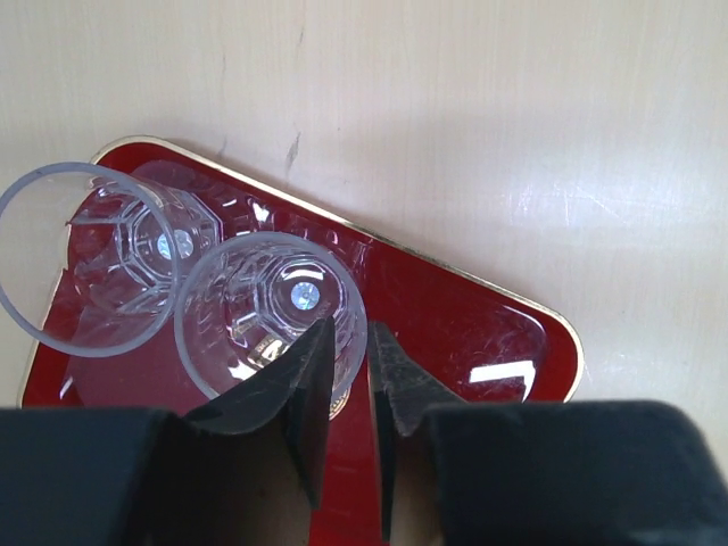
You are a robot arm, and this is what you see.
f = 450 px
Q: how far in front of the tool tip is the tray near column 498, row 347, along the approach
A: 0.028 metres
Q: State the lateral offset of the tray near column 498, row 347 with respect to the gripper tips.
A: right by 0.070 metres
